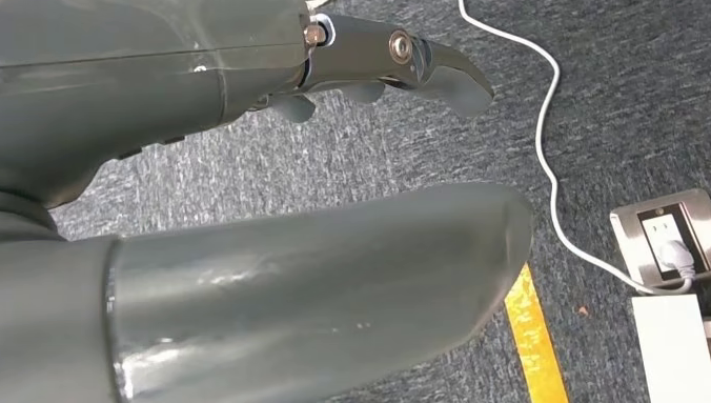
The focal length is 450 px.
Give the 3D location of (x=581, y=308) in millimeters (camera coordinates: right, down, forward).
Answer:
(299, 143, 588)

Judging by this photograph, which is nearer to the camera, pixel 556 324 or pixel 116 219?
pixel 556 324

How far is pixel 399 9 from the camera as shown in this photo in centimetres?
77.2

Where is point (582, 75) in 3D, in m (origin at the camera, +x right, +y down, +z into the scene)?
(0.329, -0.183, 0.659)

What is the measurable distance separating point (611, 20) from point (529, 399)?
1.812 feet

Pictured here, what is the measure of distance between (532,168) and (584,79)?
0.497 ft

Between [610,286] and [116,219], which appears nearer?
[610,286]

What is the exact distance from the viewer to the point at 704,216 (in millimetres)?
567

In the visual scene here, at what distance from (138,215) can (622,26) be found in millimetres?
845

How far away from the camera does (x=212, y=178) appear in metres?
0.796

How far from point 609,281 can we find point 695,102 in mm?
271

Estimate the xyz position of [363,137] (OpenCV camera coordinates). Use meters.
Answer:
(0.013, -0.102, 0.735)

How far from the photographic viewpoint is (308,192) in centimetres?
73.9

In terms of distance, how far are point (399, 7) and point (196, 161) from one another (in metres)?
0.440

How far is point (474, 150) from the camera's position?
678 mm

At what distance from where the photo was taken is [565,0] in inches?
27.29

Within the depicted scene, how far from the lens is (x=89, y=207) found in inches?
33.73

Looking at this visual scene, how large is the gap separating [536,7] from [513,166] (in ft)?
0.841

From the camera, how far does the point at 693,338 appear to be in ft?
1.429

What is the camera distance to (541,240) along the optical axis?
0.623 meters
